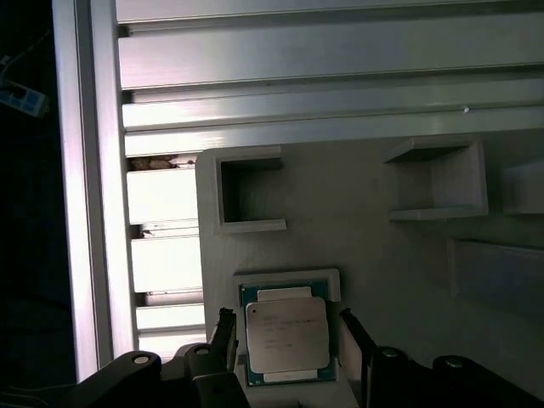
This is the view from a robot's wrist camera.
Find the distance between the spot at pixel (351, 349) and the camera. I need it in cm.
12.2
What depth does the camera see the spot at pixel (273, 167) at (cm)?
18.2
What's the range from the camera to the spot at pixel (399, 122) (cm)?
19.9
